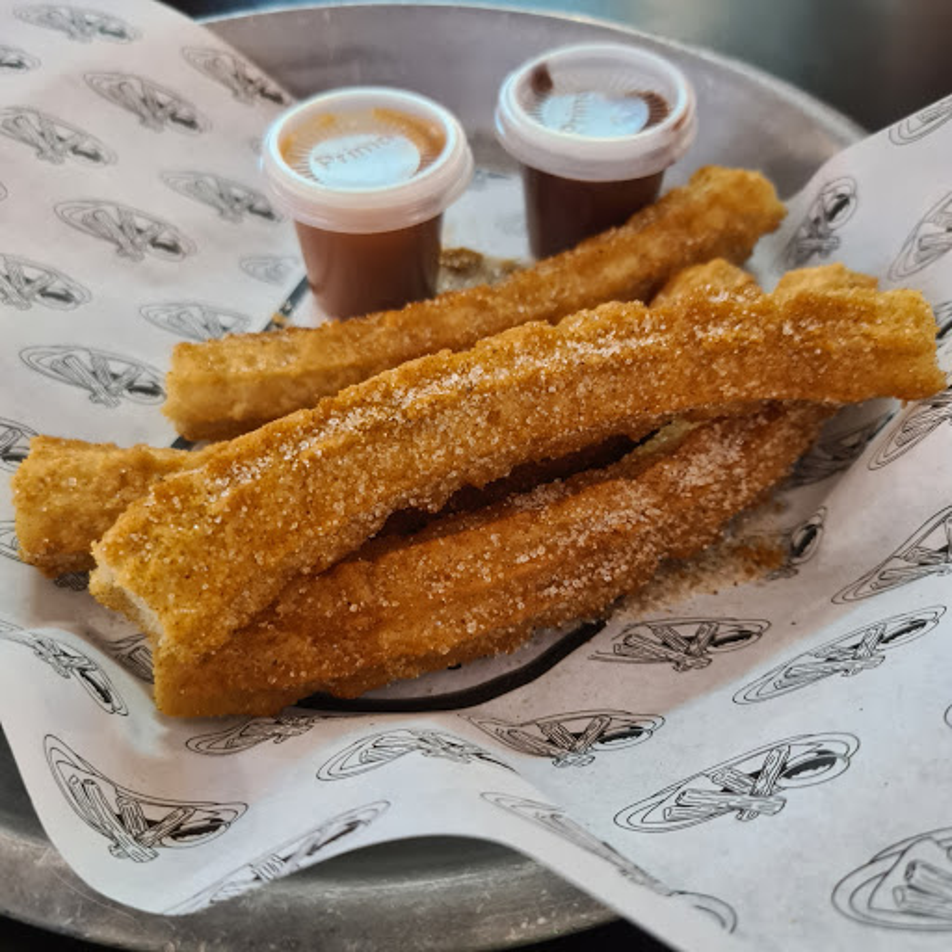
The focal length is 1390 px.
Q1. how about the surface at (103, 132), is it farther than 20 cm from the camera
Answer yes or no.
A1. Yes.

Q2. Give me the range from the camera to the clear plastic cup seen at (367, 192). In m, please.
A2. 0.295 m.

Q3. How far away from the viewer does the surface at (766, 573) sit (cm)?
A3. 26.4 cm.

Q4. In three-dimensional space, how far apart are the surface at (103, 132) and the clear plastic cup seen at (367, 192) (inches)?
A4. 2.8 in.

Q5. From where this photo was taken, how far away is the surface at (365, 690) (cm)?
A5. 24.8 cm.

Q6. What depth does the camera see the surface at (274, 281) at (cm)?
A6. 33.1 cm.

